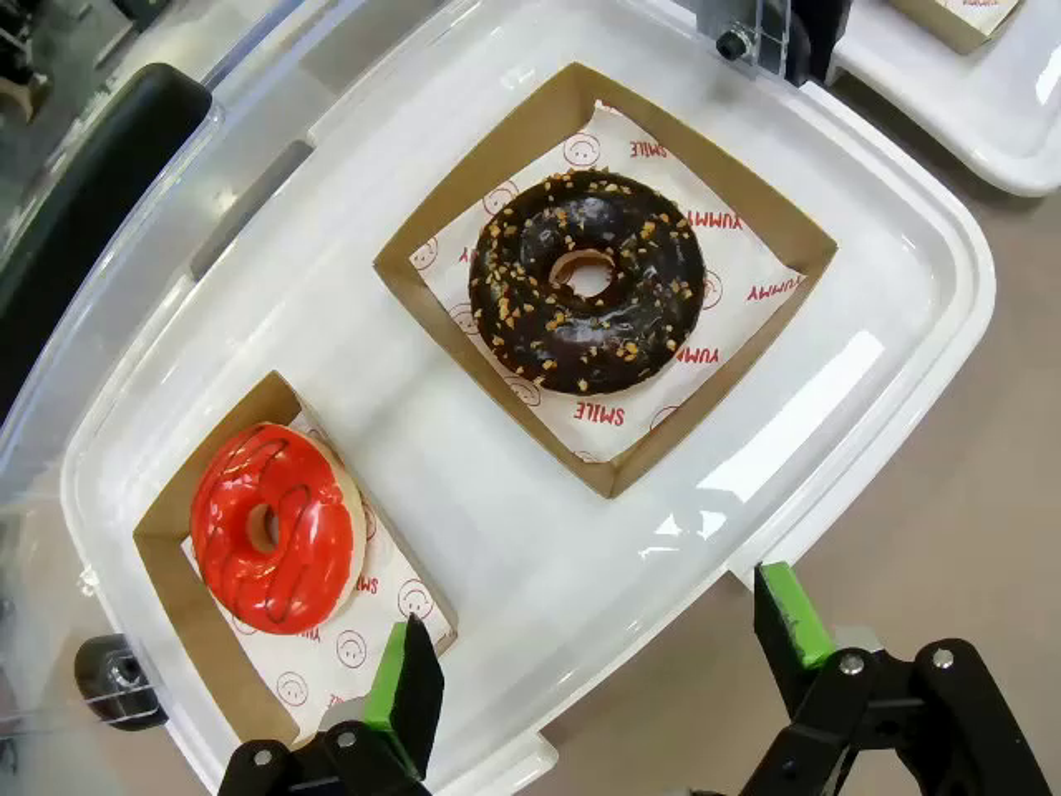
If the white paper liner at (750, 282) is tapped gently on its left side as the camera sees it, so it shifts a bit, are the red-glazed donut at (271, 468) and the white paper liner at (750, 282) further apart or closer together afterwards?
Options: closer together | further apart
further apart
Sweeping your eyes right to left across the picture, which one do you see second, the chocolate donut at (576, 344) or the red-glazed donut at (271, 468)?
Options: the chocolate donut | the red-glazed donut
the red-glazed donut
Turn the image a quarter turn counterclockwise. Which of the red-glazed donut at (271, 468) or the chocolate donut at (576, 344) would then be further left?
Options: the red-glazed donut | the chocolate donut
the chocolate donut
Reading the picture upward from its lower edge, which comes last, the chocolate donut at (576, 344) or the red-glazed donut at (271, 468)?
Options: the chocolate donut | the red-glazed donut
the chocolate donut
